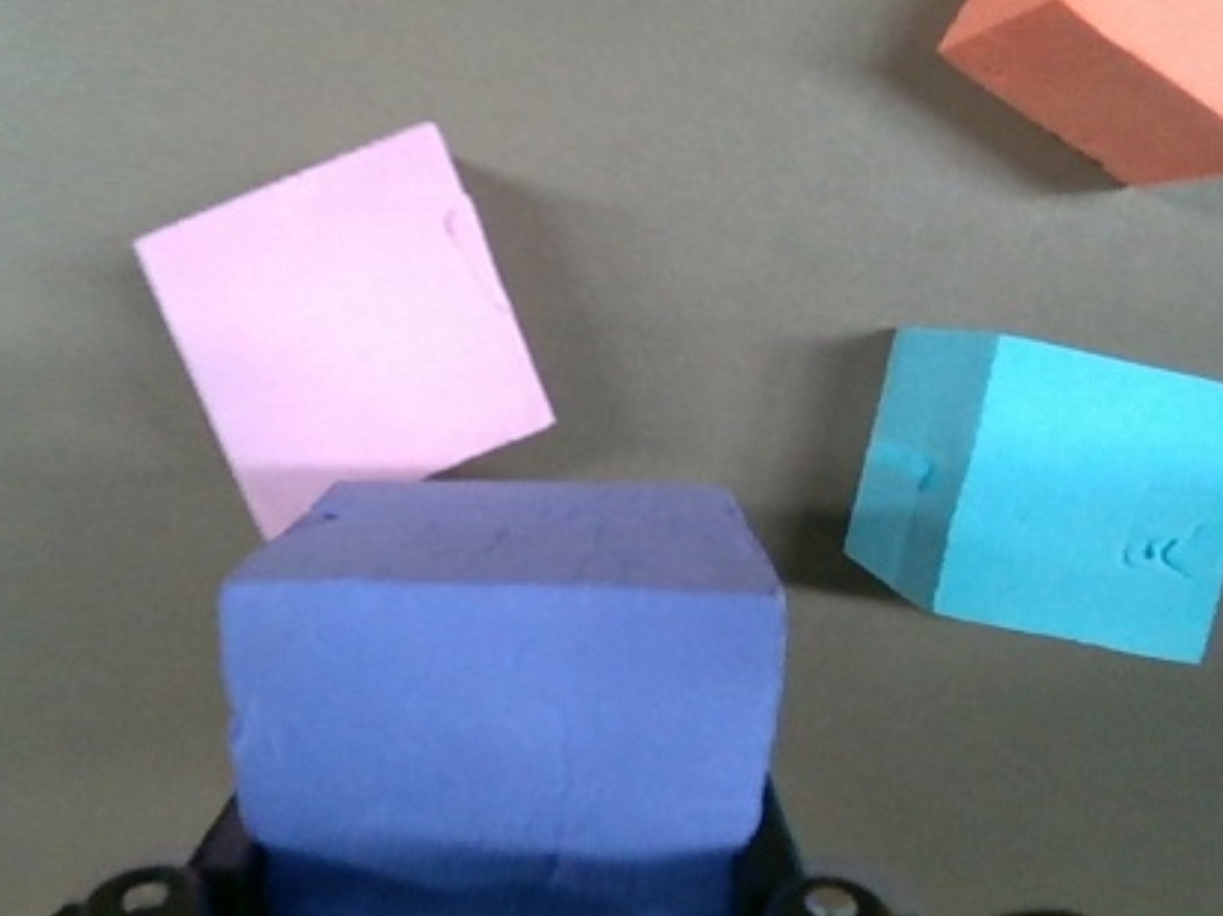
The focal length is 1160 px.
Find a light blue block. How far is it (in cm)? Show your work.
Pixel: (1048, 486)
Edge pixels: (1022, 629), (1085, 351)
Span in the image = √((1085 - 1022)² + (629 - 351)²) = 285 px
True span ≈ 5.8 cm
Distance from the camera = focal length · true span / span in the image = 1160 · 5.8 / 285 = 23.6 cm
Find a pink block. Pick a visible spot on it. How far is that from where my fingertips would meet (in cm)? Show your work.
Where the fingertips would meet: pixel (514, 831), depth ≈ 16.4 cm
Pink block: pixel (334, 307), depth ≈ 21.5 cm
Ahead = object depth - fingertip depth = 21.5 - 16.4 = 5.1 cm
Right of the fingertips ≈ -3.7 cm
Down from the fingertips ≈ -7.9 cm
Straight-line distance = √(ahead² + right² + down²) = √(5.1² + (-3.7)² + (-7.9)²) = 10.1 cm
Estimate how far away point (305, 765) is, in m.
0.120
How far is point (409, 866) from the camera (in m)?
0.121
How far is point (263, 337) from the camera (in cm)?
21.5
